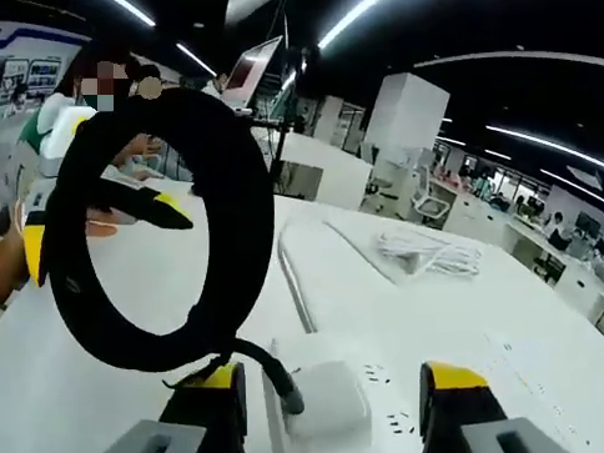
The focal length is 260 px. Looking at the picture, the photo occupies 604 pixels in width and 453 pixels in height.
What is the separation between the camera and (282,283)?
303 millimetres

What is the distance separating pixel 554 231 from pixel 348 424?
325.3cm

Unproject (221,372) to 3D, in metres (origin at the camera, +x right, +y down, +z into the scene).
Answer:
(-0.032, 0.053, 0.085)

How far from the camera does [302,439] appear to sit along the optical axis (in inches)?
3.28

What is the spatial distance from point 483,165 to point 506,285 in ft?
16.62

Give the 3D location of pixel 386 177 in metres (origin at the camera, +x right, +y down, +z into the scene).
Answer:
(1.354, -0.817, 4.124)

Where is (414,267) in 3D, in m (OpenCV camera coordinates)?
(0.177, 0.063, 0.386)

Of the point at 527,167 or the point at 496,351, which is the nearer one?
the point at 496,351

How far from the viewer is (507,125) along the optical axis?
3629mm

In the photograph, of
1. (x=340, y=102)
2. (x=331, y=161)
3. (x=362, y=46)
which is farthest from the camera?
(x=340, y=102)

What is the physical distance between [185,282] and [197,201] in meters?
0.25

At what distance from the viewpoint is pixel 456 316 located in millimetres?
311

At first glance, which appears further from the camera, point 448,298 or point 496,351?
point 448,298

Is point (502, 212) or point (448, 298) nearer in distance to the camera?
point (448, 298)

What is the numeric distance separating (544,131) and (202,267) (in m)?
5.36

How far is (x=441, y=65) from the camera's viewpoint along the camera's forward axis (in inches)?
128.70

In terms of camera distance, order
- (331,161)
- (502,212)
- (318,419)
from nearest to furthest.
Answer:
(318,419) < (331,161) < (502,212)

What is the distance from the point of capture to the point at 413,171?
3.51m

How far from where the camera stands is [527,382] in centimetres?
19.0

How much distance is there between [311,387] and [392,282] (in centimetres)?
29.4

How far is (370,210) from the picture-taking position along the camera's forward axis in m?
3.79

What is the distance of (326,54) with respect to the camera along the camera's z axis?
14.646ft

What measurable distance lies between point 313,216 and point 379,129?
4.47m
